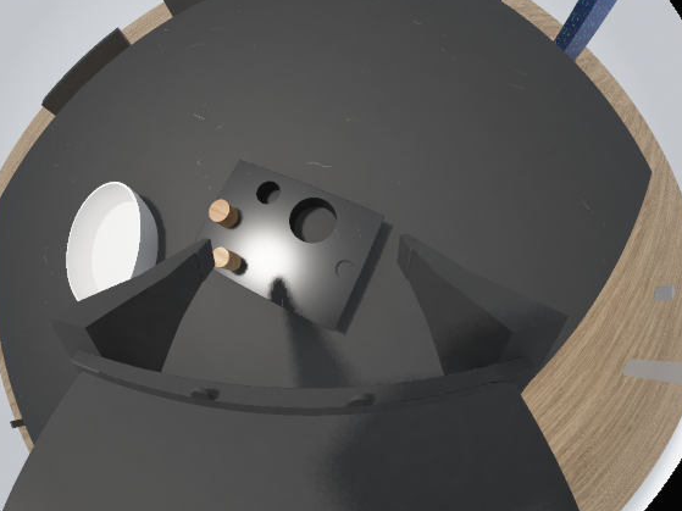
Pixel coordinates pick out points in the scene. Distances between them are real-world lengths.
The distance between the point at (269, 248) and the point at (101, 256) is 245 mm.
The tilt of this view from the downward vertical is 9 degrees.
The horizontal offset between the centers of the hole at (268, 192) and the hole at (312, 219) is 49 mm.
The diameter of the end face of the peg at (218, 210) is 20 mm.
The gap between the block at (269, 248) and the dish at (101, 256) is 52 mm.
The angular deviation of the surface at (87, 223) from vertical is 13 degrees.
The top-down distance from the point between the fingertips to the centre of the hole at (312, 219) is 40 mm.
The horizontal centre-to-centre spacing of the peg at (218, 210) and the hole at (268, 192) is 43 mm.
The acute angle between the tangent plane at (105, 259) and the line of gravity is 90 degrees.
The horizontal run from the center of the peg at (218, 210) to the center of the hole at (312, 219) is 78 mm.
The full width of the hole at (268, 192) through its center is 23 mm.
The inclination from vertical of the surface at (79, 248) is 12 degrees.
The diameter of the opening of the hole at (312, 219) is 41 mm.
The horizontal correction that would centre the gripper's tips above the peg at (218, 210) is 93 mm.
